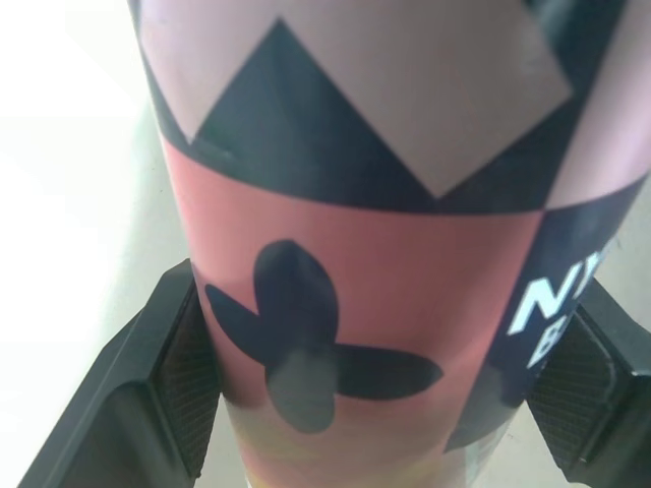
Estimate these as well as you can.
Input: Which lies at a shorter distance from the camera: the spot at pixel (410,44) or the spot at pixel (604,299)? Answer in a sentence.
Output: The closer one is the spot at pixel (410,44).
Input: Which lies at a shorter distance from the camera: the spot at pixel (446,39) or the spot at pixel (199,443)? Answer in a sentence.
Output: The closer one is the spot at pixel (446,39).
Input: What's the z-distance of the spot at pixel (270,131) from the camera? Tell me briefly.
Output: About 1.9 inches.
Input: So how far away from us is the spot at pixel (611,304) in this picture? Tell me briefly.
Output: Approximately 2.5 inches.
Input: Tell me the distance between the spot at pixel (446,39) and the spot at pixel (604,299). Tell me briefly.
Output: Roughly 2.0 inches in a straight line.
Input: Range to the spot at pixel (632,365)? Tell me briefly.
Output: Looks like 2.2 inches.
